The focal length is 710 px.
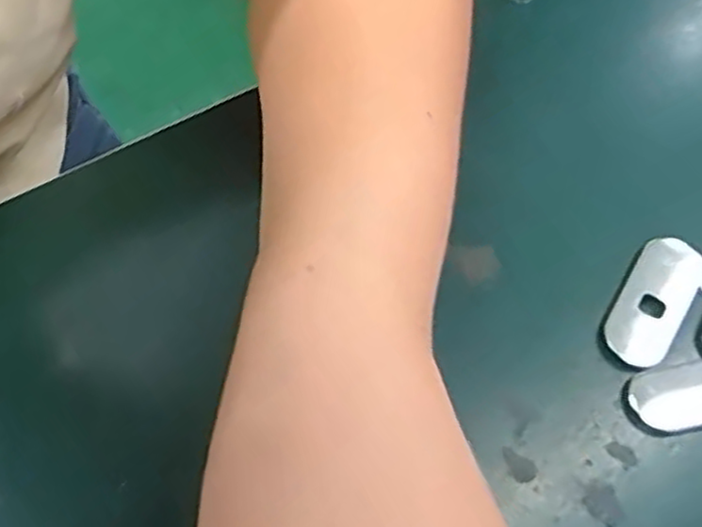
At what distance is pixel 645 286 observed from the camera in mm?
259

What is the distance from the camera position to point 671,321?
25.6 centimetres

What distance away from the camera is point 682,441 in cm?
24.2

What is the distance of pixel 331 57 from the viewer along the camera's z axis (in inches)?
7.65

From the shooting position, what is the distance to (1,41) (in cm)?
21.8

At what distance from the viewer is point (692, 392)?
0.244 meters

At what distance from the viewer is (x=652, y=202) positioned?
40.6 cm

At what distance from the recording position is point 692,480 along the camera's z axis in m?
0.239
